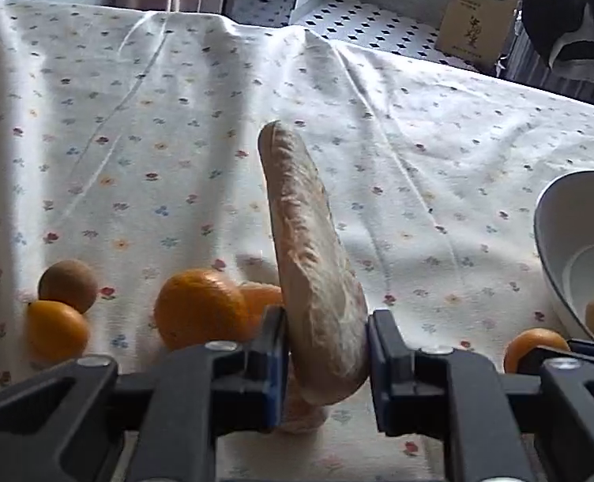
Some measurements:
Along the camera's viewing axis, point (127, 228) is 0.29 metres out.
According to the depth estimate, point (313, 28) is 2.30 metres from the camera.
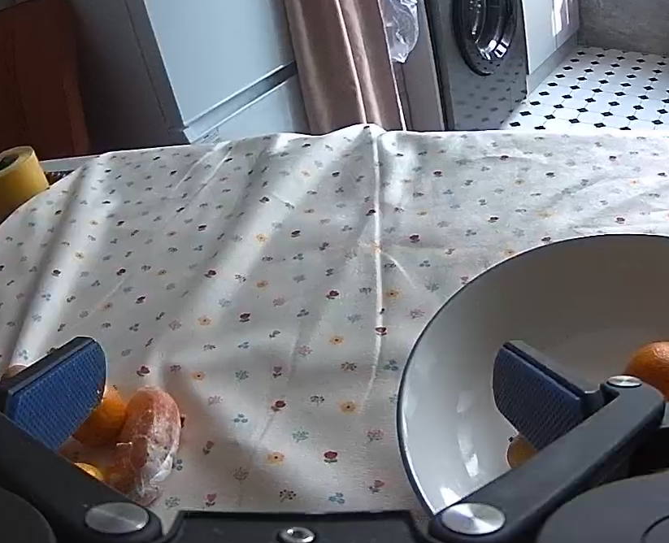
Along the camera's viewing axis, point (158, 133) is 1.11 metres out.
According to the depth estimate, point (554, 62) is 2.31 metres from the camera.
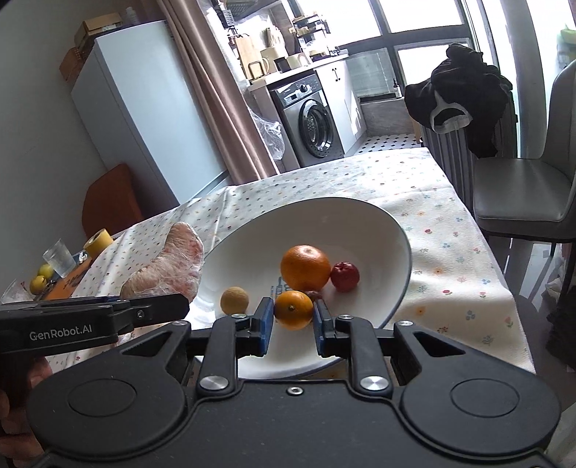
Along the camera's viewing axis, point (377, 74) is 2.26 metres out.
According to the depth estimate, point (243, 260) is 0.29 metres from the camera.
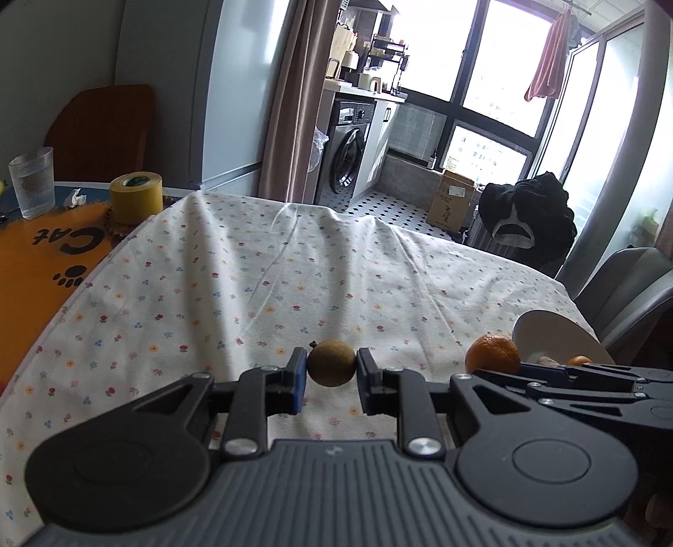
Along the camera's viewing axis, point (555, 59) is 1.18 metres out.
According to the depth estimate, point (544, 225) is 0.99 metres from the camera.
